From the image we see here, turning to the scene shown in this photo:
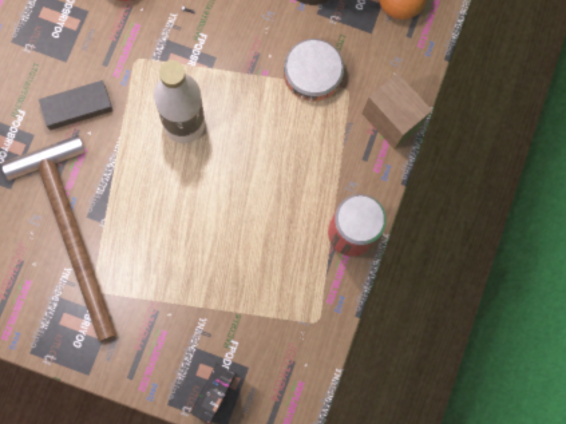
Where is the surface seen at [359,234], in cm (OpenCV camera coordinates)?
(9.7, 2.9, 126.1)

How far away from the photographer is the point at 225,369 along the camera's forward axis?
1265 mm

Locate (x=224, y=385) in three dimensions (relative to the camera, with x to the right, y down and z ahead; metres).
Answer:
(-0.074, 0.219, 1.262)

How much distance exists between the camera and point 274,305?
136.4 centimetres

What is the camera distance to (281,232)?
54.42 inches

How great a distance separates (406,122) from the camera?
4.360 feet

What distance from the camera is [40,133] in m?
1.40

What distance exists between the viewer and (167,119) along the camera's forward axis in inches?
50.63

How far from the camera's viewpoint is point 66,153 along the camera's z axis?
53.82 inches

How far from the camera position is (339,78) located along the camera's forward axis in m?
1.39

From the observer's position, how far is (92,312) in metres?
1.33

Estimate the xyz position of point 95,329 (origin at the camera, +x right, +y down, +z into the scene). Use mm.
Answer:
(-249, 157, 1331)
